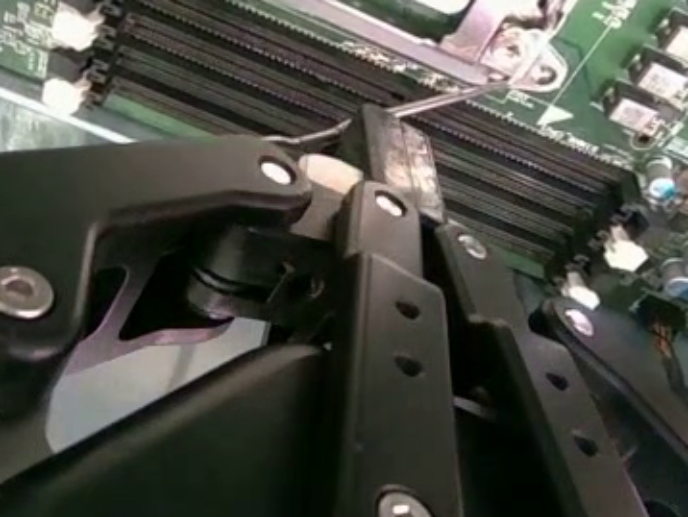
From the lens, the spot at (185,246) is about 10.8 cm away.
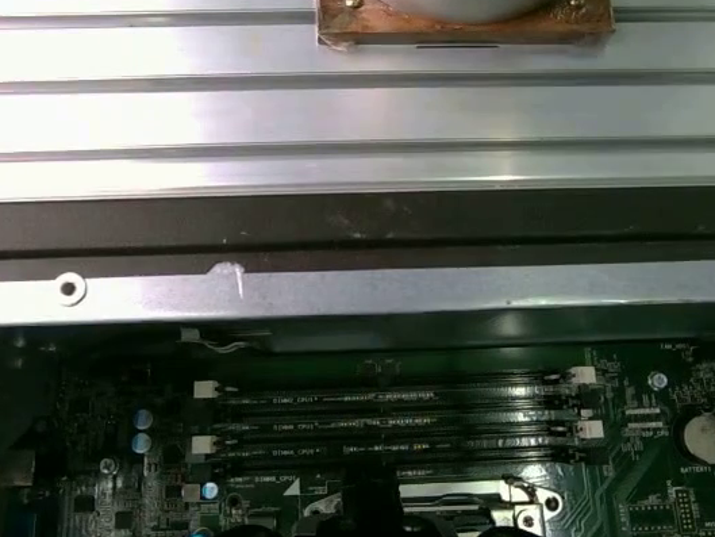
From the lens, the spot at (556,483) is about 21.9 cm away.
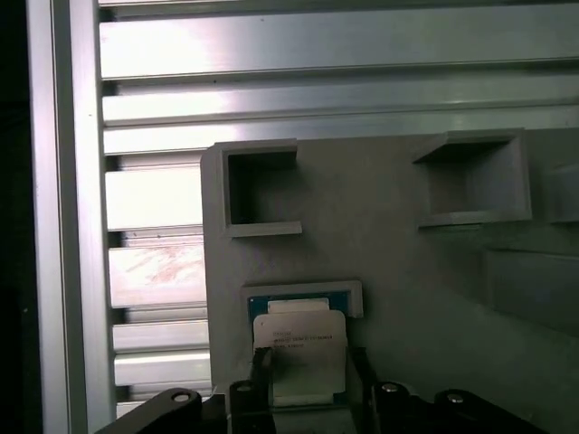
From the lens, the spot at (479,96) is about 19.2 cm away.
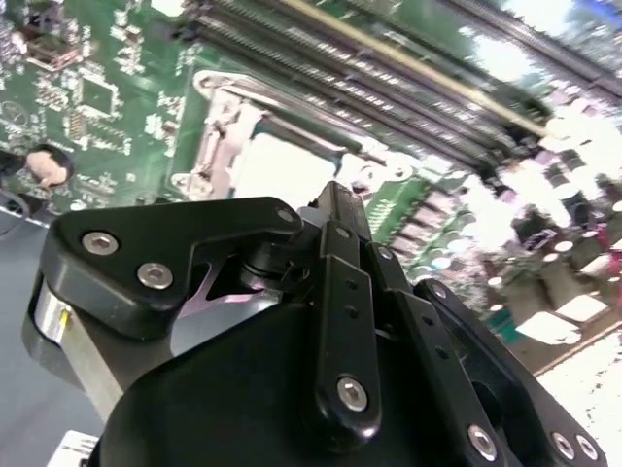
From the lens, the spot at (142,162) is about 19.6 cm away.
